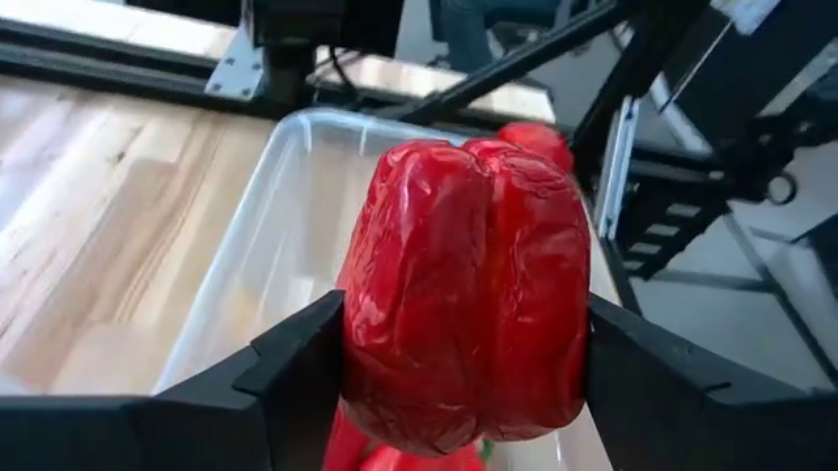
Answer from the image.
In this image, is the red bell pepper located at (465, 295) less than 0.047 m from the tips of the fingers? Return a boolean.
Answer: true
